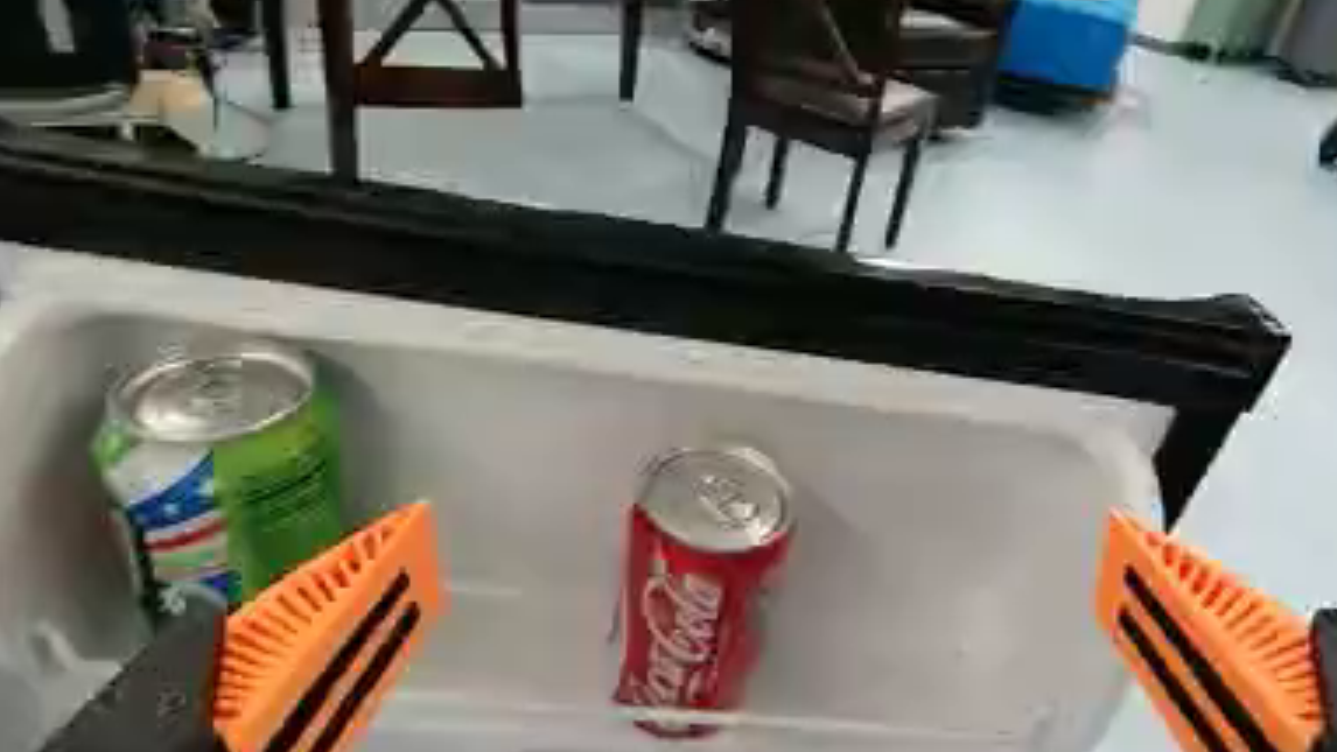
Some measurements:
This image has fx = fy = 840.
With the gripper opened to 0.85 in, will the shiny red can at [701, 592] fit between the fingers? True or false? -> false
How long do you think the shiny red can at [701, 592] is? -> 3.7 in
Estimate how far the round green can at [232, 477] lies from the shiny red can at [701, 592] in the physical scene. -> 5.6 in
